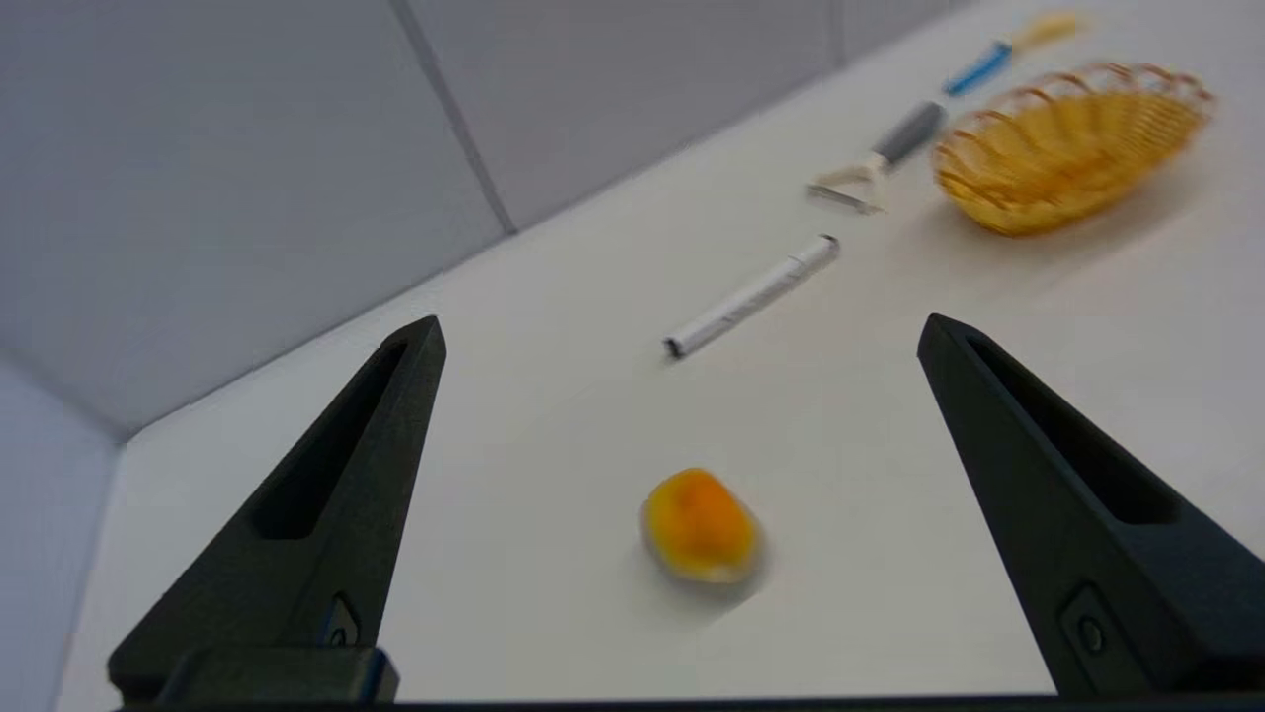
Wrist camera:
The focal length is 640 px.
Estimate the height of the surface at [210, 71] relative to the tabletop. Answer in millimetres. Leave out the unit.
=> 226
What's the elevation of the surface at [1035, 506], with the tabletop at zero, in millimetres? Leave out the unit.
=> 224
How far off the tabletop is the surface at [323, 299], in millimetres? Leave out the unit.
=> 30
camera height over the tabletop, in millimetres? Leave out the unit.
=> 310
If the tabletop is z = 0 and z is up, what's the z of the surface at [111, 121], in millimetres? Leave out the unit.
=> 223
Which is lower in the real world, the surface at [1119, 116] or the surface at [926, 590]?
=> surface at [926, 590]
